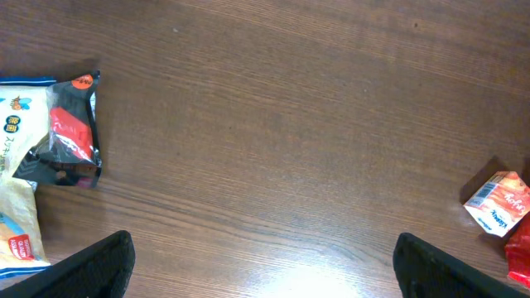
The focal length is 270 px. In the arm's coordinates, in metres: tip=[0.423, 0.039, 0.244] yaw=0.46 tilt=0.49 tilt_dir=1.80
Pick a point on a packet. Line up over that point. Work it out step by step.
Packet: at (498, 206)
Where the gripper would land: (240, 184)
Gap right in the image ~ 0.347 m
Gap up in the image ~ -0.030 m
Image right, in the arm's axes = (cos(yaw), sin(yaw)) = (cos(0.46), sin(0.46)) = (0.896, 0.444)
Image up, in the arm's axes = (-sin(yaw), cos(yaw)) = (-0.444, 0.896)
Move = gap right * image right + gap up * image up = 0.347 * (0.896, 0.444) + (-0.030) * (-0.444, 0.896) = (0.324, 0.127) m
New position = tip + move = (0.423, 0.039) + (0.324, 0.127) = (0.747, 0.166) m
Length of the move = sqrt(0.324**2 + 0.127**2) = 0.348 m
Lined up already (within 0.02 m)? 0.348 >= 0.02, so no
